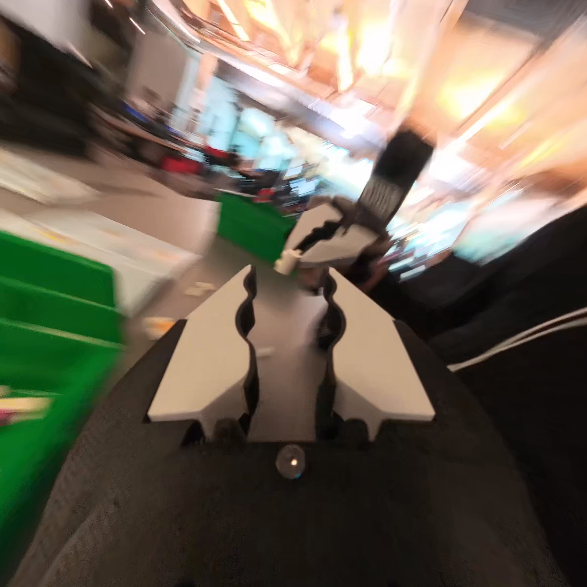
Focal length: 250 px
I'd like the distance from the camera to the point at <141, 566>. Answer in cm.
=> 3.8 cm.
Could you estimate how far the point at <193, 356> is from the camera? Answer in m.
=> Roughly 0.078 m from the viewpoint.
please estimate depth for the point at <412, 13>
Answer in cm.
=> Estimated at 319.5 cm.
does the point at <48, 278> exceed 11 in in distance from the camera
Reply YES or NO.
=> NO.
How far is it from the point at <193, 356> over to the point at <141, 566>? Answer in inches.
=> That's roughly 1.8 in.
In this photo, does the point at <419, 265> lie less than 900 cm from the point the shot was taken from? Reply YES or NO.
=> YES.
